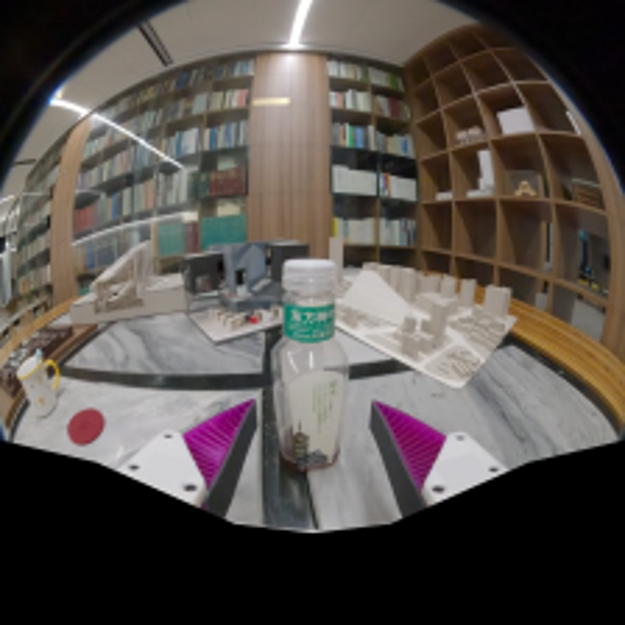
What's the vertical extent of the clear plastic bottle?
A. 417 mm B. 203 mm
B.
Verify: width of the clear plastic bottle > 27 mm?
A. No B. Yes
B.
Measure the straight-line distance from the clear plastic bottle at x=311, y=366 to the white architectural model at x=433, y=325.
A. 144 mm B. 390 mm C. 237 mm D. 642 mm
B.
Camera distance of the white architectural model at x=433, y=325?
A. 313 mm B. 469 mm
B.
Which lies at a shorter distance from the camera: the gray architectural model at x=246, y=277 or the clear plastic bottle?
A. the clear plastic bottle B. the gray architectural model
A.
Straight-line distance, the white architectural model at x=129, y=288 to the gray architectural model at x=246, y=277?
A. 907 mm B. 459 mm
B.
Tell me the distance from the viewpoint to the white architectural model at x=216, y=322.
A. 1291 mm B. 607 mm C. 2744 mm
B.
